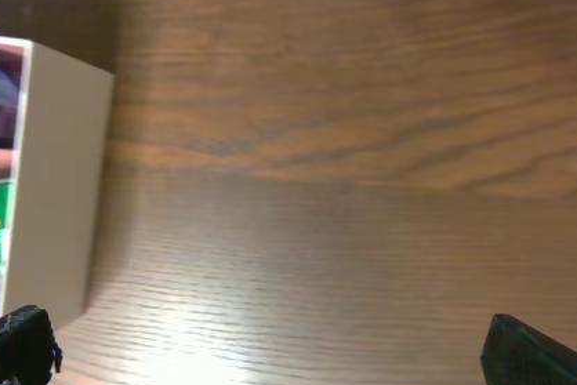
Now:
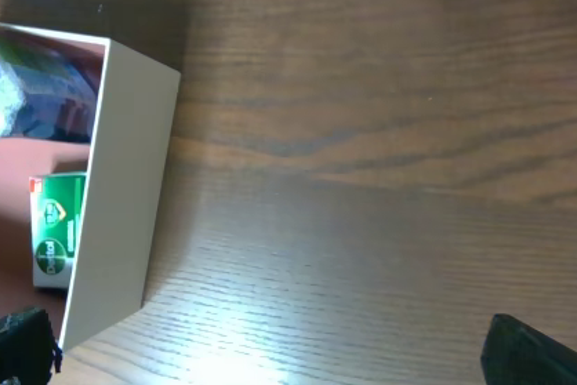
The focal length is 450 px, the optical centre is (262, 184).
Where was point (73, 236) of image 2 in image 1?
[6, 245]
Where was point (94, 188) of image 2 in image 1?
[23, 194]
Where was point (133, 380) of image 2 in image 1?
out of view
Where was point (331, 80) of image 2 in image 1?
[264, 78]
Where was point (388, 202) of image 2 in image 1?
[323, 195]
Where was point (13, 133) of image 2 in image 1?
out of view
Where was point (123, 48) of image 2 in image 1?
[47, 50]
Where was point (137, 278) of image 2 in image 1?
[76, 283]
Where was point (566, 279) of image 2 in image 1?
[489, 260]
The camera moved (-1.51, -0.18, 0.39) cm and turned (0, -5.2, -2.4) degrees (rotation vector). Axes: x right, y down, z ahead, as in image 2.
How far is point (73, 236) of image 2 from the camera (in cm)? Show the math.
In image 1: (6, 245)
Lens distortion: small
Corrected for the turn = (6, 245) rotated by (0, 5.2, 2.4) degrees = (55, 233)
Parallax in x = 55 - 73 = -18 px
Pixels from centre = 55 - 262 = -207 px
Depth = (focal length * move right - pixels from centre * move ahead) / parallax = (450 * (-1.51) - (-207) * 0.39) / (-18) = (-679.5 - (-80.73)) / (-18) = -598.77 / (-18) = 33.3 cm
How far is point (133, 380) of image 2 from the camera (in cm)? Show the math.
In image 1: out of view, so can't triangulate
Depth ~ 35.6 cm
